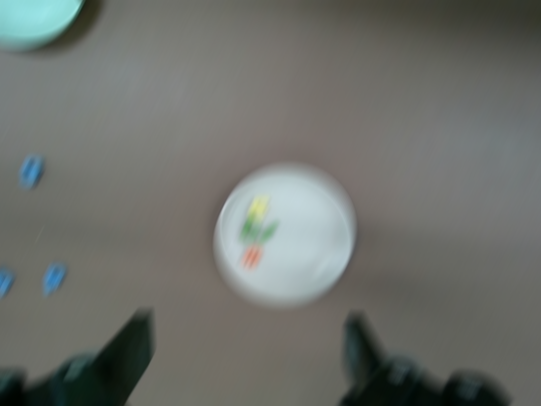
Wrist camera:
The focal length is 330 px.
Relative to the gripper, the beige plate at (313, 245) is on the right.
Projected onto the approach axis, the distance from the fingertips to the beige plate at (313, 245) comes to thirty-three centimetres.
